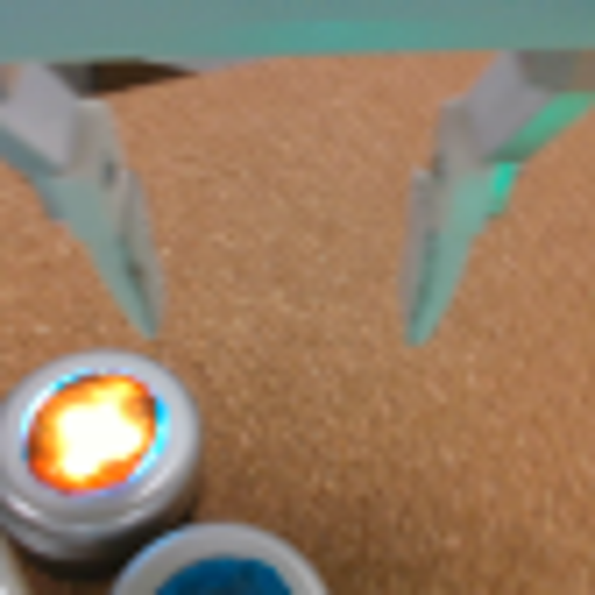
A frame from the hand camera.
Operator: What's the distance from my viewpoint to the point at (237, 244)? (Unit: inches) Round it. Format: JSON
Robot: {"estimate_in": 14}
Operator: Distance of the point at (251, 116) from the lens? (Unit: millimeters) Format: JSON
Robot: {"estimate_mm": 410}
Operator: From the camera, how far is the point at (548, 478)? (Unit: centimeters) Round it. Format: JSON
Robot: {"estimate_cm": 29}
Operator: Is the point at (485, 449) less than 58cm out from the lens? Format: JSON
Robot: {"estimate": true}
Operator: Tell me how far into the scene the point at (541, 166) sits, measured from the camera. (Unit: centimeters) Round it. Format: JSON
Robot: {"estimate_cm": 41}
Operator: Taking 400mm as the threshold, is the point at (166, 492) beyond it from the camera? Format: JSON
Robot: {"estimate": false}
